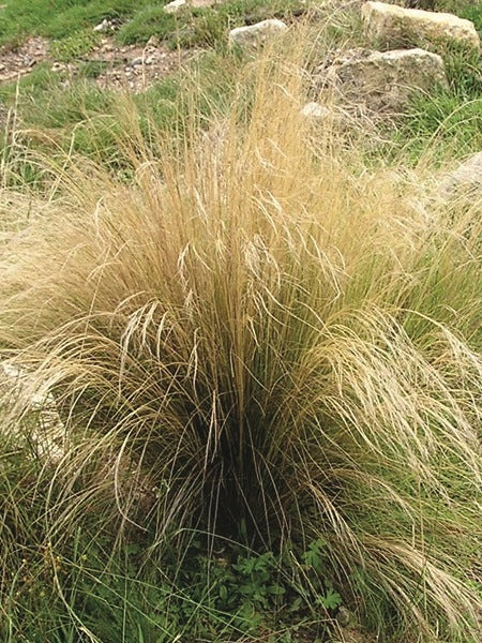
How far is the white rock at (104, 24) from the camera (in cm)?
750.8
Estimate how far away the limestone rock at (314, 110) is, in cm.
272.5
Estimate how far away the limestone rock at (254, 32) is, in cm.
585.5
